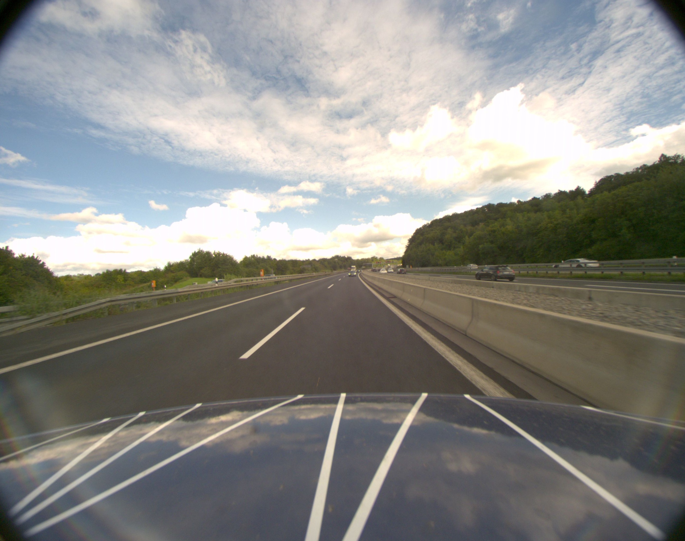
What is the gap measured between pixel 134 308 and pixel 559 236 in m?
73.2

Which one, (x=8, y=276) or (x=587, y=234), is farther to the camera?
(x=587, y=234)

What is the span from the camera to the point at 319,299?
556 inches

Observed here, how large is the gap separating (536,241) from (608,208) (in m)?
15.0

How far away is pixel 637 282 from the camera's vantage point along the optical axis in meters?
16.1

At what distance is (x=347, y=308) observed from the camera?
10.5m

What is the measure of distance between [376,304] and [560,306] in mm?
6957

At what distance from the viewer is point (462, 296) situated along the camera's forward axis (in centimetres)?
817

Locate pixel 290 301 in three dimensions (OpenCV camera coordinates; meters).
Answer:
(-3.02, 1.60, 13.69)

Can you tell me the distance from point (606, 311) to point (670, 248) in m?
59.5

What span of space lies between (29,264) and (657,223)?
370 ft

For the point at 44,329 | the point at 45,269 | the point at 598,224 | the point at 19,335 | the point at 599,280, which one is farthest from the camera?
the point at 45,269

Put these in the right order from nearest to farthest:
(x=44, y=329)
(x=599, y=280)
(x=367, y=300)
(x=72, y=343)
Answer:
1. (x=72, y=343)
2. (x=44, y=329)
3. (x=367, y=300)
4. (x=599, y=280)

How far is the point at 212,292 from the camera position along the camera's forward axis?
20.5 metres

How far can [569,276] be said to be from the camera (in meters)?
21.3

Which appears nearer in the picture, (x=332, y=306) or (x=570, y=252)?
(x=332, y=306)

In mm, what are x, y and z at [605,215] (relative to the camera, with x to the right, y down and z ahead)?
(52972, -11714, 48749)

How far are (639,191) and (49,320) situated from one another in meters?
72.8

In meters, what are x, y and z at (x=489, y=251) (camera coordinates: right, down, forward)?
(47.35, -6.98, 78.09)

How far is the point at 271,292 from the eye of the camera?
64.8 feet

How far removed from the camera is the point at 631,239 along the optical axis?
136 feet

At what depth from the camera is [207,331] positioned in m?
7.05
